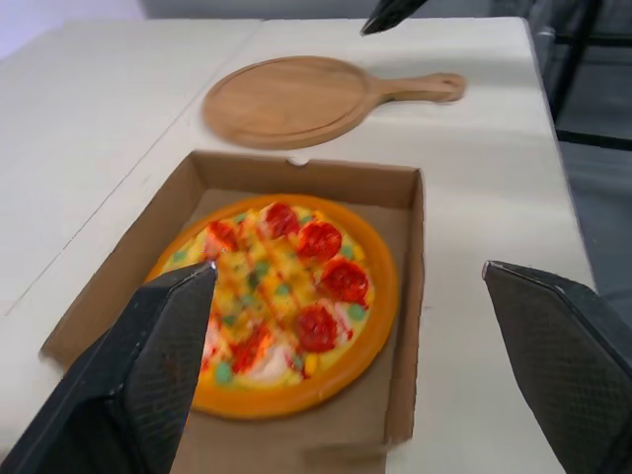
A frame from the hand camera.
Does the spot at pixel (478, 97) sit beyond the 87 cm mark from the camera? Nope.
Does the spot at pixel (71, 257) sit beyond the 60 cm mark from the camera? Nope.
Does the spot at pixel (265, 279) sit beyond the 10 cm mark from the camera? Yep.
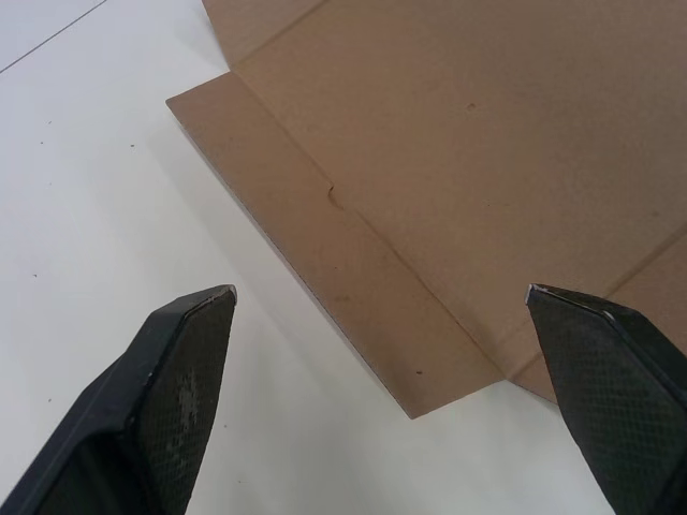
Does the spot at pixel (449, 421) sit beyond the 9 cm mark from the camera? Yep.
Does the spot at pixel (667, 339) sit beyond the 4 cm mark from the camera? Yep.
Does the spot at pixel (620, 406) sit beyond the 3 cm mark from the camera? Yep.
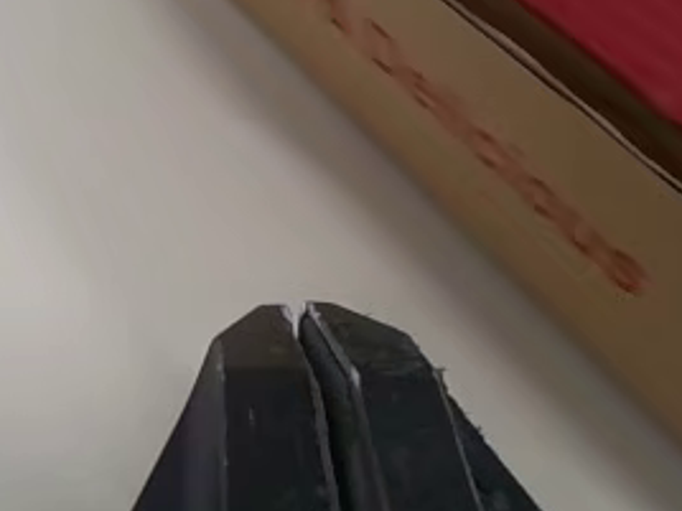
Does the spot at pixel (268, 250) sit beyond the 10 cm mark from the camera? Yep.
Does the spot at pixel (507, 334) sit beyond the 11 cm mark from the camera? Yep.
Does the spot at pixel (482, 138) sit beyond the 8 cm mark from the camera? Yep.
